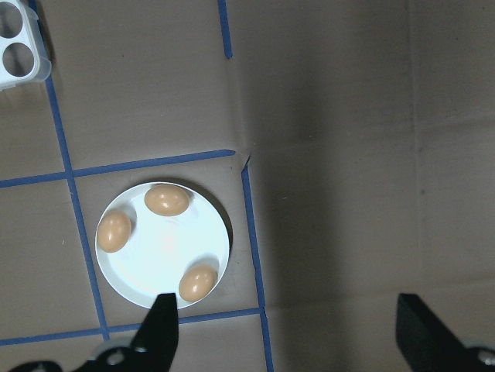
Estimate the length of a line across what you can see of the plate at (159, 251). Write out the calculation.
True size ≈ 18.2 cm
Edges: (95, 244), (230, 244)
Size in pixels = 230 - 95 = 135 px
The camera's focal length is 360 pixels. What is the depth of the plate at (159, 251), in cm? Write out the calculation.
Distance from the camera = focal length * true size / size in pixels = 360 * 18.2 / 135 = 48.5 cm
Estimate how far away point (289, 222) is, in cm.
50.3
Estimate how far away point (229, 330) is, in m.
0.533
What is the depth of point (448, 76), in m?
0.465
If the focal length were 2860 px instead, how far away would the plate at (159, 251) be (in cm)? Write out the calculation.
Distance from the camera = focal length * true size / size in pixels = 2860 * 18.2 / 135 = 385.6 cm
